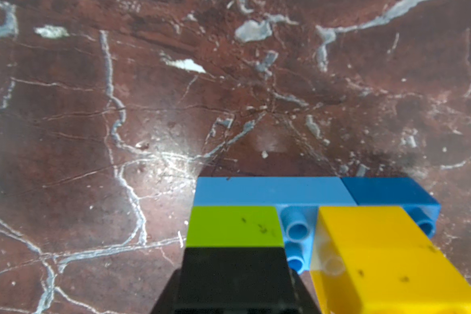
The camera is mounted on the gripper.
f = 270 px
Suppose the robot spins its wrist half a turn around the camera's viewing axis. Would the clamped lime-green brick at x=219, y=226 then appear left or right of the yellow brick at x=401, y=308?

right

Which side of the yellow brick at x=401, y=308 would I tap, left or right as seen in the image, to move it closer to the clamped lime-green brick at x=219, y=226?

right

